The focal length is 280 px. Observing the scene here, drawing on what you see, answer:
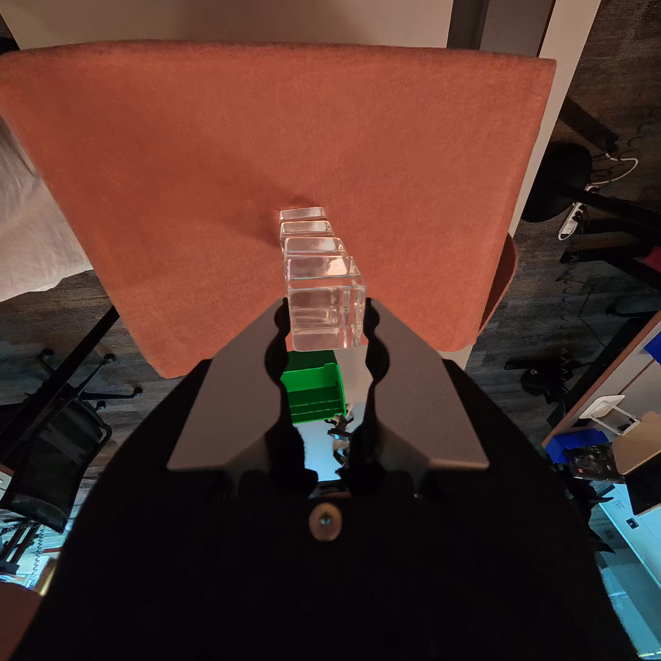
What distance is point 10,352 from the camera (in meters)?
1.93

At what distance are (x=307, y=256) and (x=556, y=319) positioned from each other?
2660mm

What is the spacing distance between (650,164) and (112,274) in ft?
7.88

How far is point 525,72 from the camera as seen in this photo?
19.8 centimetres

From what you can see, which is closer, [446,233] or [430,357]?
[430,357]

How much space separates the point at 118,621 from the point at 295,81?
26.3 centimetres

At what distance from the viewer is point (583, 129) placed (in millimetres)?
1341

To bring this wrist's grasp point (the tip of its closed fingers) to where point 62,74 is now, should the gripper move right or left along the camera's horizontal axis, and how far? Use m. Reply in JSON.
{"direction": "left", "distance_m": 0.168}

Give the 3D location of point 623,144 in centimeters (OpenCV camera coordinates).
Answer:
(147.9, -93.9, 139.9)

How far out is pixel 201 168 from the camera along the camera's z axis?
21.5 cm

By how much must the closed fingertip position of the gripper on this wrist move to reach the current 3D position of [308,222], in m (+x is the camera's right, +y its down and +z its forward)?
(-0.015, -0.066, 0.056)

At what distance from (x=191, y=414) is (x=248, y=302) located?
0.22 metres

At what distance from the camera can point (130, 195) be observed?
0.21 metres

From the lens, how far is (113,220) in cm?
21.8

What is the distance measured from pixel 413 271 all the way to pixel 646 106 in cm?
199.8

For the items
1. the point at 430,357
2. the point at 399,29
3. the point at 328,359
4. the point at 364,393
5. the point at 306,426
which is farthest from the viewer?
the point at 306,426

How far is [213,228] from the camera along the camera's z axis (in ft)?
0.79

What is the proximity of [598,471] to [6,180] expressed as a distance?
9.203 ft

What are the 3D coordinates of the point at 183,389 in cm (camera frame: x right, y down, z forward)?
(-4.3, 1.7, 8.2)

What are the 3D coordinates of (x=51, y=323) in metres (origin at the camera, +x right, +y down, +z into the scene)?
(-1.815, -0.048, 1.802)

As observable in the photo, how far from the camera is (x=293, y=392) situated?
82.9 centimetres

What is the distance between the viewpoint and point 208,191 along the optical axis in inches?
8.87

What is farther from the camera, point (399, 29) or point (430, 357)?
point (399, 29)

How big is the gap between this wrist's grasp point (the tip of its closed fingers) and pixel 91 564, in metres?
0.12

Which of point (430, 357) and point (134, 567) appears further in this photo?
point (430, 357)

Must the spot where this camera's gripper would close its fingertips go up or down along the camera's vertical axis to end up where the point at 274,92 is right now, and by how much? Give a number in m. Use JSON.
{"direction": "up", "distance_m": 0.152}

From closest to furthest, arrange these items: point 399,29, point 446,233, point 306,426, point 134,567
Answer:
1. point 134,567
2. point 446,233
3. point 399,29
4. point 306,426
